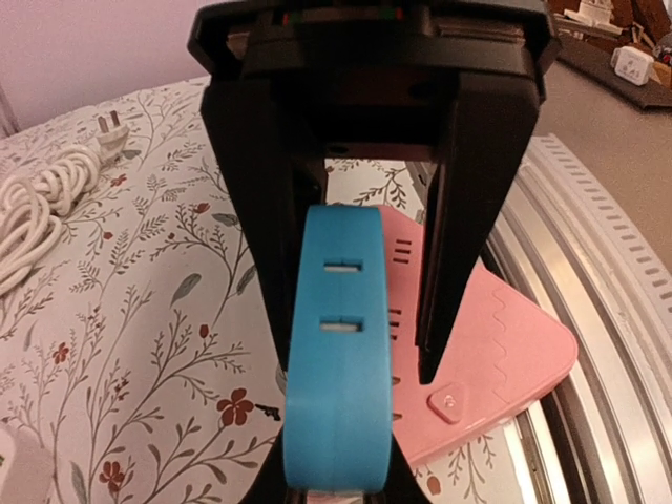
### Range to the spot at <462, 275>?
around 8.0 cm

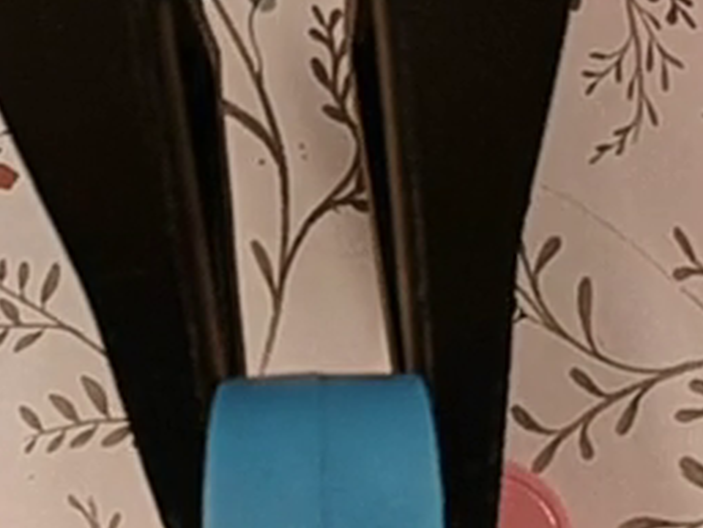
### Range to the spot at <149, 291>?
around 7.2 cm

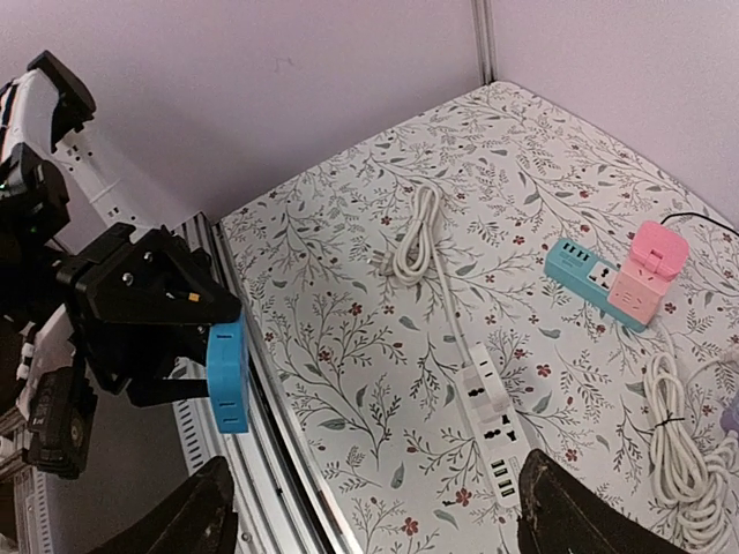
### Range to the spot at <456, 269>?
around 53.0 cm

